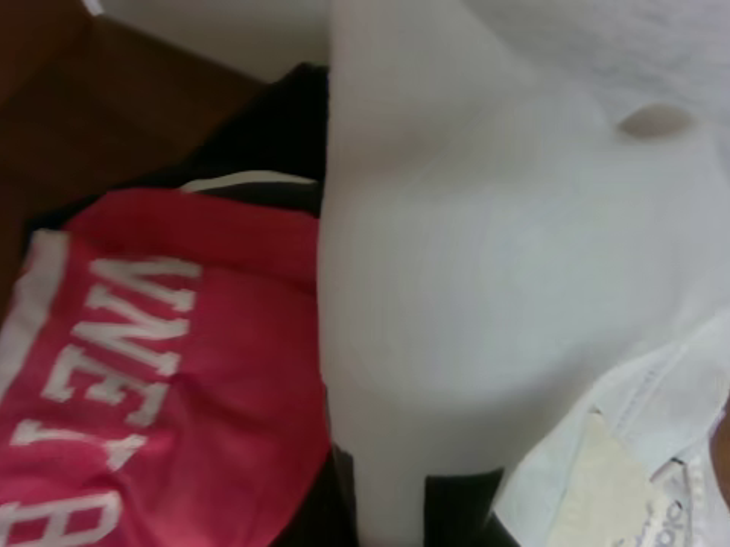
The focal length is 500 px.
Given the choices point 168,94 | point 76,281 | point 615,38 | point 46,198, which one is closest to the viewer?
point 76,281

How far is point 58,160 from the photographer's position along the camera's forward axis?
0.37 metres

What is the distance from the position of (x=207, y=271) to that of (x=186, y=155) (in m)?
0.19

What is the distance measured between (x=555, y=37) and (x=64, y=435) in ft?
0.94

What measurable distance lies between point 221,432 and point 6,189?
293 millimetres

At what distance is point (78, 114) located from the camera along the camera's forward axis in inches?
15.31

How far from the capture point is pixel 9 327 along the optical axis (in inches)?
7.97

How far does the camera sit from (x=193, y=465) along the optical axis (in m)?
0.18

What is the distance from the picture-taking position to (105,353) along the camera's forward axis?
7.82 inches

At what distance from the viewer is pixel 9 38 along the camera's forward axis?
372mm

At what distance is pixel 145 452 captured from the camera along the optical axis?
181 millimetres

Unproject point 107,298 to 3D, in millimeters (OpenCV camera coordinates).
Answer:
(-104, 10, 207)

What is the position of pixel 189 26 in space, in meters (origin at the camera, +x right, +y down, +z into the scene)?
(-0.132, -0.187, 0.382)

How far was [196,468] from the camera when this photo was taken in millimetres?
178

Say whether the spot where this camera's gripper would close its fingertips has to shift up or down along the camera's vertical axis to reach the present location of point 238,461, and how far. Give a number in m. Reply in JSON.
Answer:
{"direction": "down", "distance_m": 0.033}

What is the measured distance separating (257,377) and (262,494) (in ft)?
0.14

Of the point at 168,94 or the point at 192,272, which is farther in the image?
the point at 168,94

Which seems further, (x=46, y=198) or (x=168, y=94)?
(x=168, y=94)

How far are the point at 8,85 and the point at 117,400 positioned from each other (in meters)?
0.32

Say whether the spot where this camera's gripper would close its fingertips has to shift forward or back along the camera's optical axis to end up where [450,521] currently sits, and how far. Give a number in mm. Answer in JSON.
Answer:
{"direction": "back", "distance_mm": 37}

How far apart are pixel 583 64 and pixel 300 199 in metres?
0.17

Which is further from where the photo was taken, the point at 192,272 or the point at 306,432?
the point at 192,272

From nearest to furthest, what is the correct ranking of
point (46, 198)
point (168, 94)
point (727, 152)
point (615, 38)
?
point (615, 38) < point (727, 152) < point (46, 198) < point (168, 94)

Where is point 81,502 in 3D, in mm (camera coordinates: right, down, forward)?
(-99, 81, 179)

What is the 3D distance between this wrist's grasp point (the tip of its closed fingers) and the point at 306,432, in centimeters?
9.7

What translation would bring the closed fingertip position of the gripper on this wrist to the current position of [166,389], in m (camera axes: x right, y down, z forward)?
(-0.080, 0.010, 0.096)

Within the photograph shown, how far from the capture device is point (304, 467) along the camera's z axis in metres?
0.18
